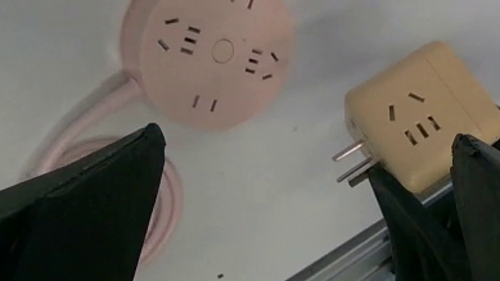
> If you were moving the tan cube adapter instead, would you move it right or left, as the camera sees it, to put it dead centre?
Left
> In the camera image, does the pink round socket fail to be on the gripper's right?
Yes
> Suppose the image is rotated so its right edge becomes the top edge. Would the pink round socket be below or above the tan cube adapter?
Below
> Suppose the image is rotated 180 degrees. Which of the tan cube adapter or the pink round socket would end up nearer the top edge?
The tan cube adapter
